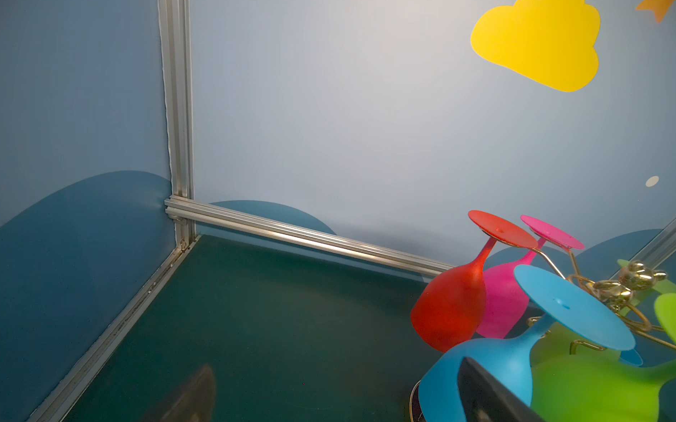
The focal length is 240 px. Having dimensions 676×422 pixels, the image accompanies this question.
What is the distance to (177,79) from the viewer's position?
44.3 cm

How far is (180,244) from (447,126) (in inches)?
24.15

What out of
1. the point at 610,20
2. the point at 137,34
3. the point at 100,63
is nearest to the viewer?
the point at 100,63

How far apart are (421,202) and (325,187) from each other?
0.229 metres

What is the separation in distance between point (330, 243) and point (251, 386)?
29.9cm

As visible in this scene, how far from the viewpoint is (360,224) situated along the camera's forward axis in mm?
594

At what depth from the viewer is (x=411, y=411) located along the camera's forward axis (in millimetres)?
349

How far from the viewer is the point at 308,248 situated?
59.2 centimetres

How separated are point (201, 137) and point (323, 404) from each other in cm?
50.4

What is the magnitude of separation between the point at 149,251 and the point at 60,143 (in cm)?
22.5

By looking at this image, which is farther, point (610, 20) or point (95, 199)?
point (610, 20)

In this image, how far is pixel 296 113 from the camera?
481mm

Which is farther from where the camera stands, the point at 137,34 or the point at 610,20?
the point at 610,20

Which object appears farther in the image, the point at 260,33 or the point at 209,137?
the point at 209,137

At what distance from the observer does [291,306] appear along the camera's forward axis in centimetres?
47.0

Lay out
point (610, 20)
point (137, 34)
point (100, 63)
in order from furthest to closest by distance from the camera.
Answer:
point (610, 20) > point (137, 34) > point (100, 63)

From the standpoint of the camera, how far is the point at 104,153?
341 mm

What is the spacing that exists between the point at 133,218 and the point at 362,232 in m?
0.456

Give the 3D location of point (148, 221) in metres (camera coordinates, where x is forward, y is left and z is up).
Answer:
(0.444, 0.352, -0.019)

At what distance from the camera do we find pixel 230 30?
16.74 inches

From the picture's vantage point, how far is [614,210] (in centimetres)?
60.0

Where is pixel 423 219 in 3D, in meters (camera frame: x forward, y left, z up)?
(0.595, -0.208, -0.024)

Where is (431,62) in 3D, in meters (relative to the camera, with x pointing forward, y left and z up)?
(0.452, -0.165, 0.240)
